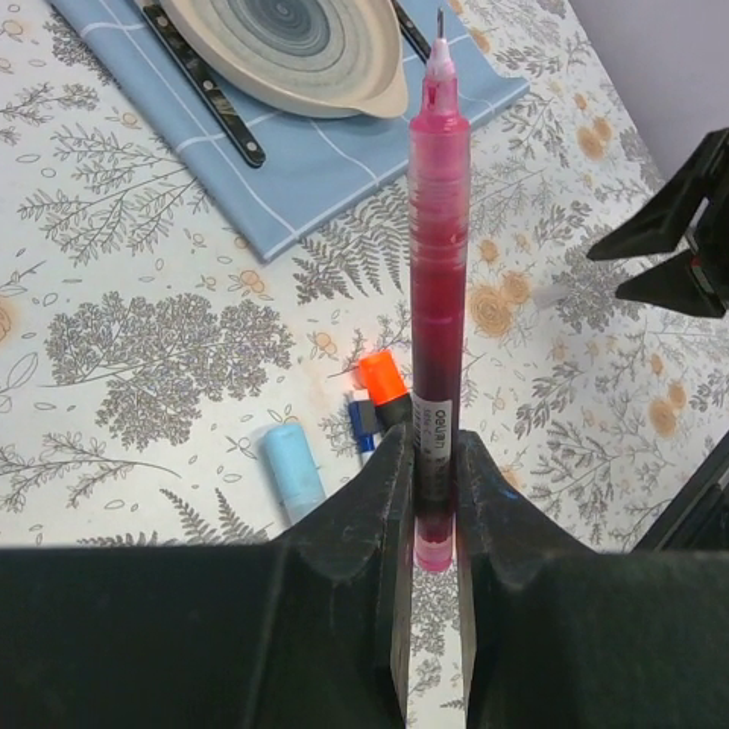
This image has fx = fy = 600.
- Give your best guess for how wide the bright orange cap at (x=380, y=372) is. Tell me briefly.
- Roughly 2.4 centimetres.
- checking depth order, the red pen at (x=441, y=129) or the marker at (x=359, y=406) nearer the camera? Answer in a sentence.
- The closer one is the red pen.
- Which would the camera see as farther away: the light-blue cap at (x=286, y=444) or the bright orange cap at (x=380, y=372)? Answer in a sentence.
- I think the bright orange cap.
